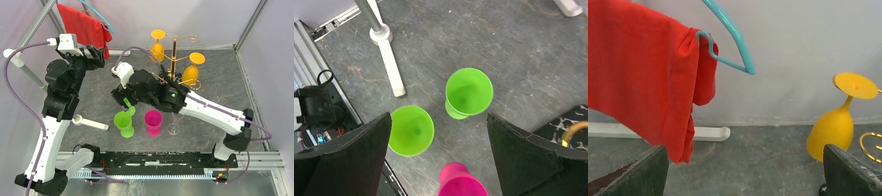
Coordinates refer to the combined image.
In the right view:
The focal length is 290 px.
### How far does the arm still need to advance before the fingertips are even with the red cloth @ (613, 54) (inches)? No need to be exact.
Approximately 9 in

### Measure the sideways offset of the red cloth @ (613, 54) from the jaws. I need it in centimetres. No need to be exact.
Left by 19 cm

